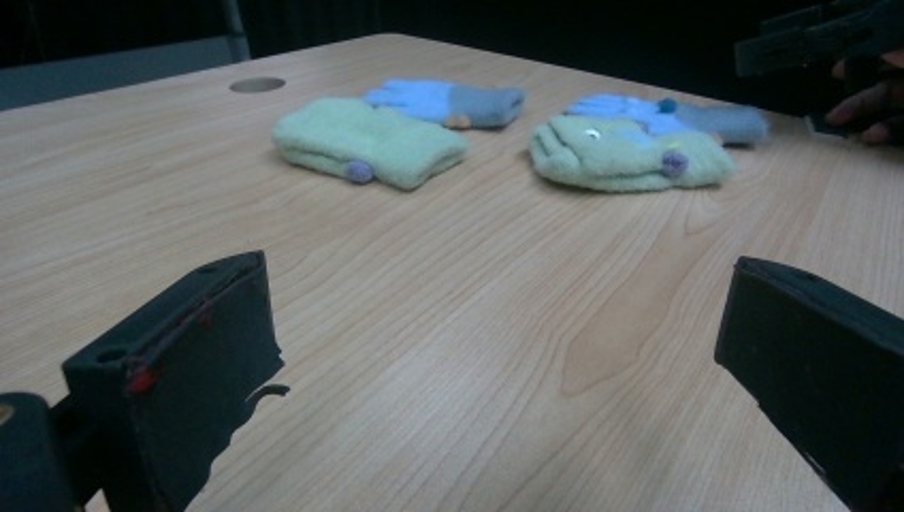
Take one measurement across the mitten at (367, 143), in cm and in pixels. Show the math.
Physical span ≈ 11.0 cm
Opposite edges: (282, 118), (448, 167)
Span in the image = √((448 − 282)² + (167 − 118)²) = 173 px
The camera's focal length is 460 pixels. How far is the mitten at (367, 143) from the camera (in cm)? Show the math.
Distance = focal length × physical span / span in the image = 460 × 11.0 / 173 = 29.2 cm
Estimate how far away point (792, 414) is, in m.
0.075
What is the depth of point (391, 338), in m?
0.175
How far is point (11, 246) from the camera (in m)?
0.219
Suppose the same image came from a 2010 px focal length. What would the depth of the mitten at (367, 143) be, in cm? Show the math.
Distance = focal length × physical span / span in the image = 2010 × 11.0 / 173 = 127.8 cm
